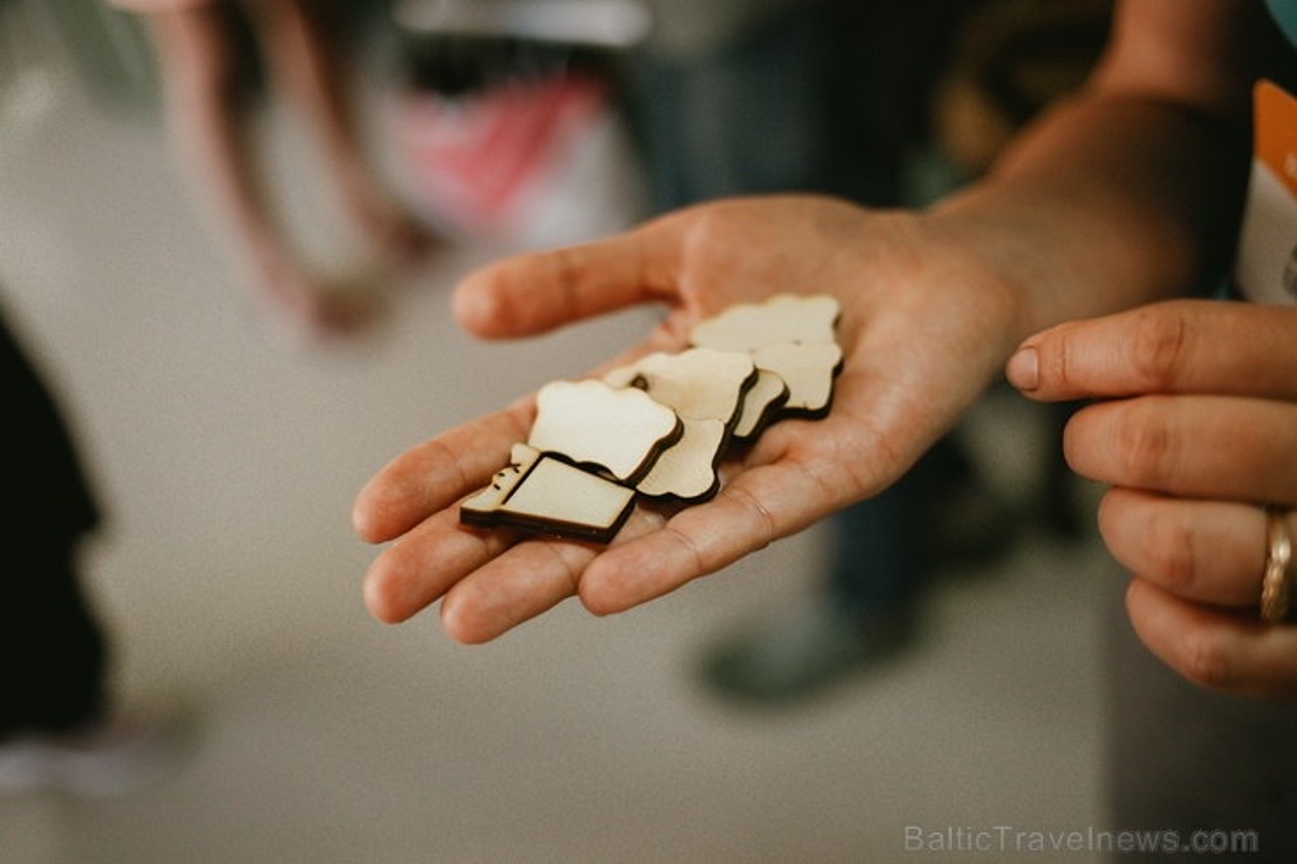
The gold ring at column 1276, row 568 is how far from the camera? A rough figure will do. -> 9 in.
